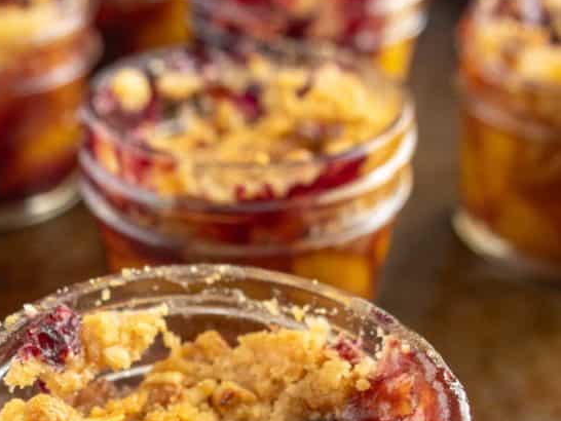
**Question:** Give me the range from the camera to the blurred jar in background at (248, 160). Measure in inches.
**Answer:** 12.3 in

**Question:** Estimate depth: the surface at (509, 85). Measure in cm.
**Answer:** 34.1 cm

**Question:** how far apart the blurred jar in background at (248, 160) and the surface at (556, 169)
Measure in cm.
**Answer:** 7.2 cm

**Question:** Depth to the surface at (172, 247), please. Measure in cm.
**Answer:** 30.4 cm

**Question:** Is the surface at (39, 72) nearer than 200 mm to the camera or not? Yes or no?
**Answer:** no

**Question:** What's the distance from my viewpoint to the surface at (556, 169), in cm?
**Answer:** 34.1 cm

